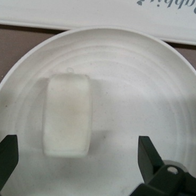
How wide is the bun located at 68,114, so I know how far to open the claw? [meters] Digits only.
0.036

What does the bun located at 68,114 measure lengthwise? [meters] Digits only.
0.063

For this image, determine the depth of the bun located at 68,114. [meters] Digits only.
0.155

